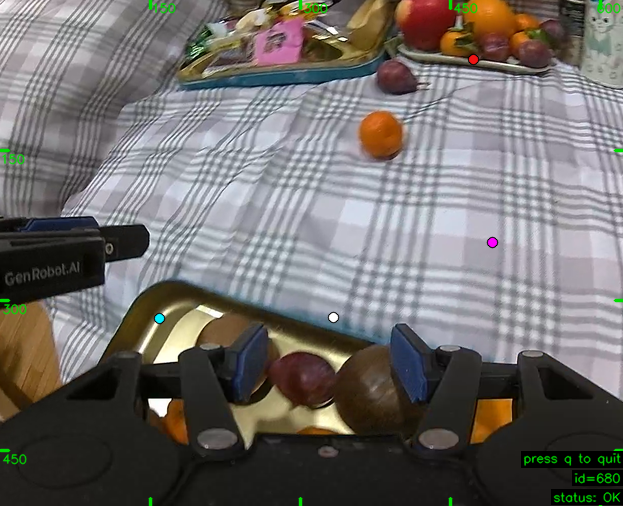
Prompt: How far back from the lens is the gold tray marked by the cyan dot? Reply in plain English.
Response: Close to 0.299 m.

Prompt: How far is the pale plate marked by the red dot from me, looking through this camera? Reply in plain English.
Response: Maybe 0.357 m.

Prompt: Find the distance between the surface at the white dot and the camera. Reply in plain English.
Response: It's 0.247 m away.

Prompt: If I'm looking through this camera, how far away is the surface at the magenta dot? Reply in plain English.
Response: 0.249 m from the camera.

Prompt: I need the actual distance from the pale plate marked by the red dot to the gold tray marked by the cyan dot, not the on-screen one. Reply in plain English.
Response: approx 0.415 m

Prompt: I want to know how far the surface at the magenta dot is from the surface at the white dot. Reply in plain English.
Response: Approximately 0.125 m.

